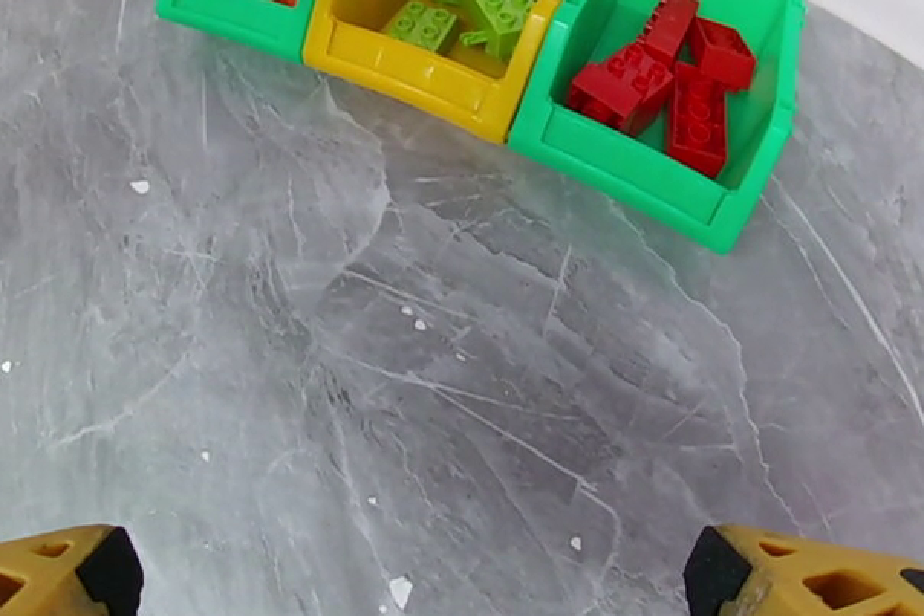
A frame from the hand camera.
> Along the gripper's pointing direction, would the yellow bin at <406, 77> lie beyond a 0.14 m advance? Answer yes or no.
yes
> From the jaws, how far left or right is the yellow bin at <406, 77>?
left: 0.003 m
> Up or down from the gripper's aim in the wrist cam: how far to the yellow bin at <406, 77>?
up: 0.019 m
